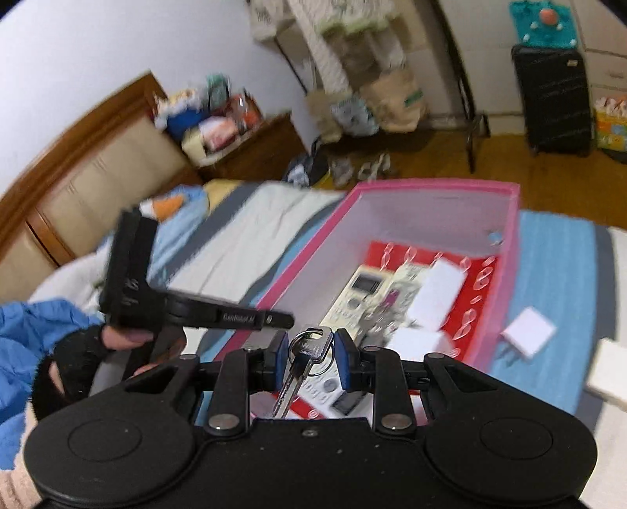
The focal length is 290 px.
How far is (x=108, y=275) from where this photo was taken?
0.17m

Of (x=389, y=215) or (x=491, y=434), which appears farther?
(x=389, y=215)

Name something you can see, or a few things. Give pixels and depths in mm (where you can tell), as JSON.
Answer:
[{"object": "headboard", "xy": [78, 188], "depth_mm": 856}, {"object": "white flat case", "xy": [609, 371]}, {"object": "white charger", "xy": [527, 332], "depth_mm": 211}, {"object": "silver key", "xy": [304, 363], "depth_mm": 126}]

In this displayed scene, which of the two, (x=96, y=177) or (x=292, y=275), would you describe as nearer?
(x=292, y=275)

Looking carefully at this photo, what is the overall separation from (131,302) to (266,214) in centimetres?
52.5

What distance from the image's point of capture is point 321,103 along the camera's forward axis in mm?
1486

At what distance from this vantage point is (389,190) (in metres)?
0.34

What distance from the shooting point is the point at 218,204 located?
0.87 meters

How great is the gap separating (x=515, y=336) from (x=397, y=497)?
25.1cm

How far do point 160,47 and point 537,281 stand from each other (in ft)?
5.43

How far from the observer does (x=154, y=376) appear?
7.5cm

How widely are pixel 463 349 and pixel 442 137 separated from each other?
160.1cm

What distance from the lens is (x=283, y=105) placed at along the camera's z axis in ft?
5.01

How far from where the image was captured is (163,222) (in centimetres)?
80.5

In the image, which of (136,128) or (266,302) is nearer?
(266,302)

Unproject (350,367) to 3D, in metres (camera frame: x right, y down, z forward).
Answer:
(0.013, 0.032, 0.095)

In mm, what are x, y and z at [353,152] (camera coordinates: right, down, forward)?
(265, -762, 1733)

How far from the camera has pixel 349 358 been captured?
0.324ft
